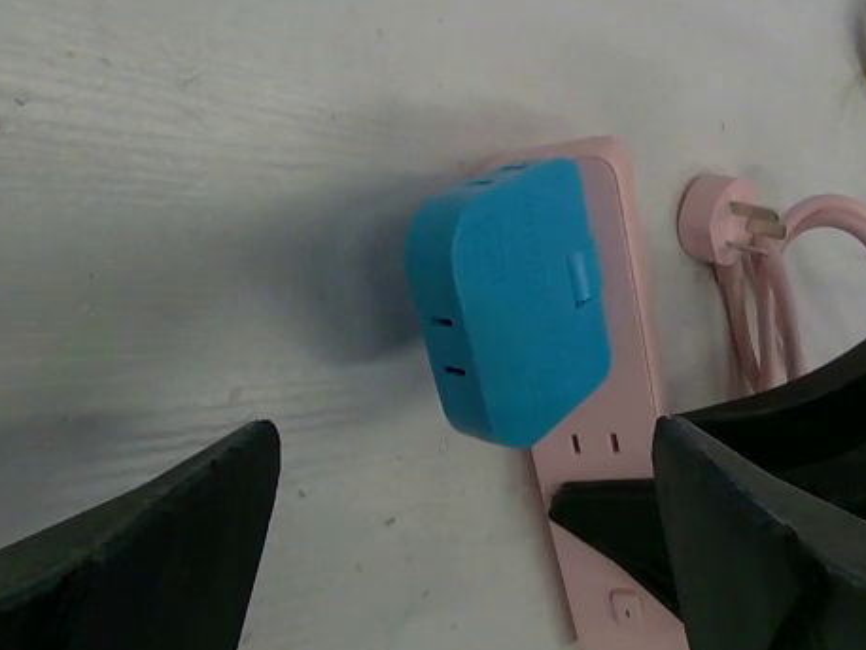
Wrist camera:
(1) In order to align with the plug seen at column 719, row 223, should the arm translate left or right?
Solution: For the plug seen at column 719, row 223, it's right.
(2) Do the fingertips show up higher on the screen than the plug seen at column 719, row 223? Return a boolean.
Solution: False.
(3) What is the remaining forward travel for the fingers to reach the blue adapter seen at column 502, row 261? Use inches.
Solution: Approximately 1.5 inches.
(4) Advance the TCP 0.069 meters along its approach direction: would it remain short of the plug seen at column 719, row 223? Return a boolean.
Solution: True
